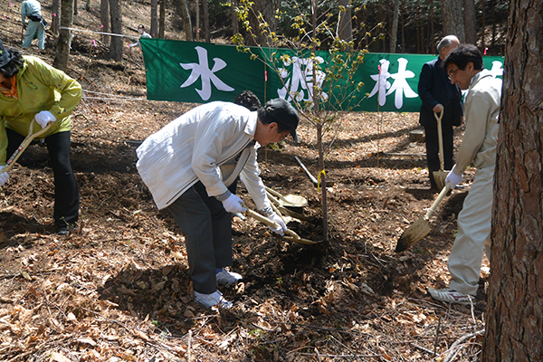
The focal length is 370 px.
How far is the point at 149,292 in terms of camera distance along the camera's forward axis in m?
3.14

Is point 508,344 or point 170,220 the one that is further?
point 170,220

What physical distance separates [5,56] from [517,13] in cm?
378

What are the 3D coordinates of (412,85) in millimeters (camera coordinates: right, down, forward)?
(2829, -1919, 7523)

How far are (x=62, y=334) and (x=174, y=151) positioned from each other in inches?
56.8

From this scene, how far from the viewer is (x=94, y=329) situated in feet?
8.46

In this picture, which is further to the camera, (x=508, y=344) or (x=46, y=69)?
(x=46, y=69)

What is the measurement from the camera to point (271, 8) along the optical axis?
7.39m

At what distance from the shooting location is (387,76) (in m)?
7.45

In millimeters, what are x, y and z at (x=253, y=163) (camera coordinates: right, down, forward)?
(-158, -158, 3357)

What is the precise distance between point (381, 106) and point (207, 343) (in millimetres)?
6083

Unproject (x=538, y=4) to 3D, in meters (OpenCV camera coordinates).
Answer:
(1.04, -0.69, 1.46)

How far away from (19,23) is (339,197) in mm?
14137

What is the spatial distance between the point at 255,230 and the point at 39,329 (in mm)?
2436

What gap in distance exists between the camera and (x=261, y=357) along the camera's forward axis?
261 centimetres

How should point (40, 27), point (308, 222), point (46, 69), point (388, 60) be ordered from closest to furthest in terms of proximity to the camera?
point (46, 69) → point (308, 222) → point (388, 60) → point (40, 27)

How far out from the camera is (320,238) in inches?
159

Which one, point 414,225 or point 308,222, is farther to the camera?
point 308,222

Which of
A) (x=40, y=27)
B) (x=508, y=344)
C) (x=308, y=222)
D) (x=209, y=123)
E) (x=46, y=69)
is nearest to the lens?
(x=508, y=344)

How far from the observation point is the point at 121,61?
11.9 meters

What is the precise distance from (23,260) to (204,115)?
215 cm

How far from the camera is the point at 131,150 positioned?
6.29 meters

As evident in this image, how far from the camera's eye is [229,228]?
346 cm
